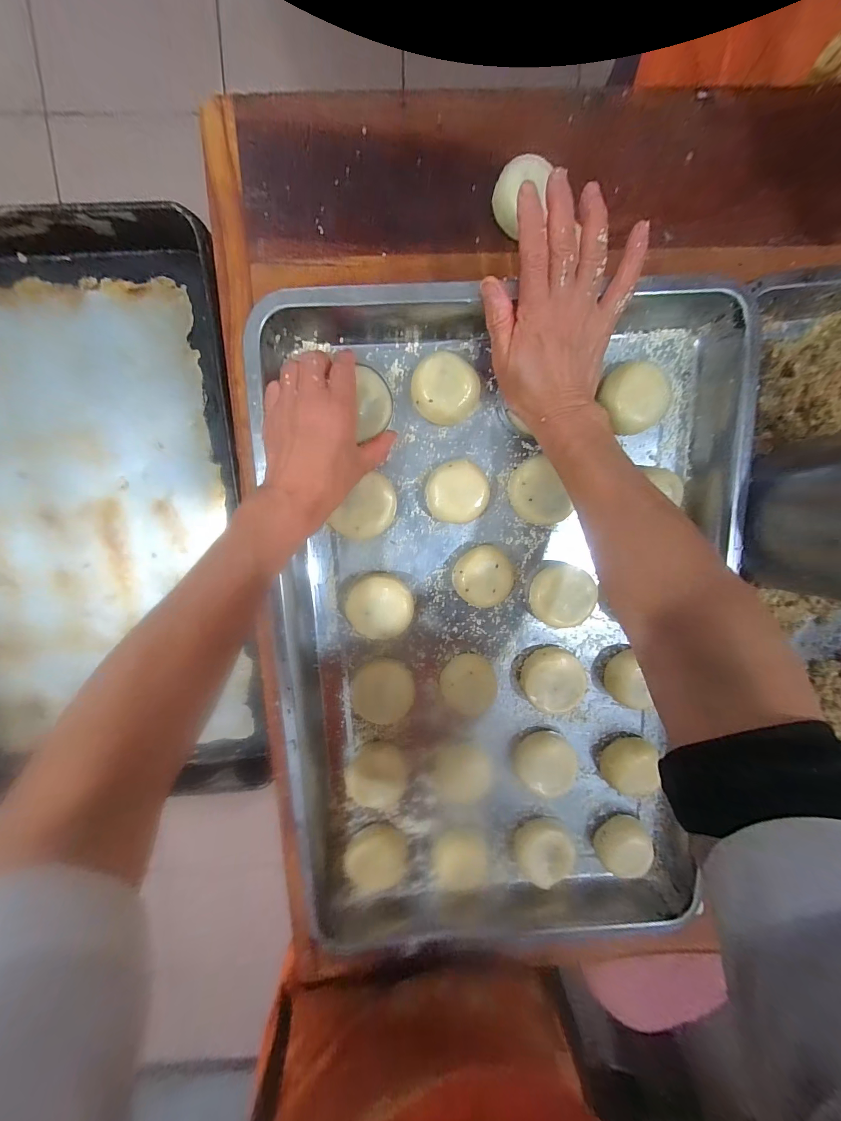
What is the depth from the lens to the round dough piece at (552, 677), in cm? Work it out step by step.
Edges: (517, 680), (587, 680)
Real size across the line of sight: about 6.8 cm
Apparent size = 587 - 517 = 70 px
Focal length: about 370 px
Distance = focal length * real size / apparent size = 370 * 6.8 / 70 = 35.9 cm
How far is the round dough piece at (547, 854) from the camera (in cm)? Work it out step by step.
Edges: (544, 818), (544, 889)
Real size across the line of sight: about 7.3 cm
Apparent size = 889 - 818 = 71 px
Distance = focal length * real size / apparent size = 370 * 7.3 / 71 = 38.0 cm
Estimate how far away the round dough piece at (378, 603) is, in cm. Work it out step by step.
Edges: (342, 607), (414, 607)
Real size across the line of sight: about 6.6 cm
Apparent size = 414 - 342 = 72 px
Distance = focal length * real size / apparent size = 370 * 6.6 / 72 = 33.9 cm
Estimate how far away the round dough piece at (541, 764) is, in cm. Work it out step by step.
Edges: (545, 730), (545, 798)
Real size across the line of sight: about 6.9 cm
Apparent size = 798 - 730 = 68 px
Distance = focal length * real size / apparent size = 370 * 6.9 / 68 = 37.5 cm
